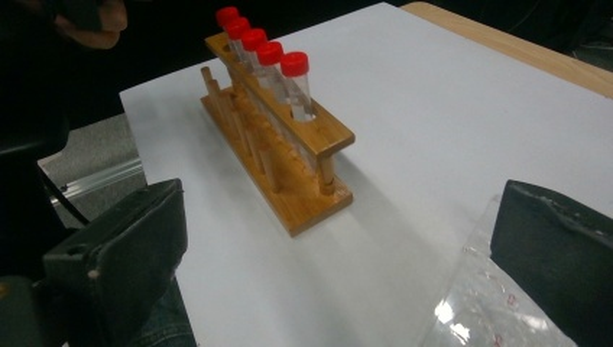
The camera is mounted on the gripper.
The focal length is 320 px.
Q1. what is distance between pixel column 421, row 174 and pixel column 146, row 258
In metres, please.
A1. 0.288 metres

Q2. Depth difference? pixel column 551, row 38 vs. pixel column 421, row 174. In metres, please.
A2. 1.037 metres

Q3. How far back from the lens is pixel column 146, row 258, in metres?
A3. 0.068 metres

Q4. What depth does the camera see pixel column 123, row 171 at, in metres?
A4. 1.276 metres

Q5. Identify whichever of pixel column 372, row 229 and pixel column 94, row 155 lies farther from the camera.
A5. pixel column 94, row 155

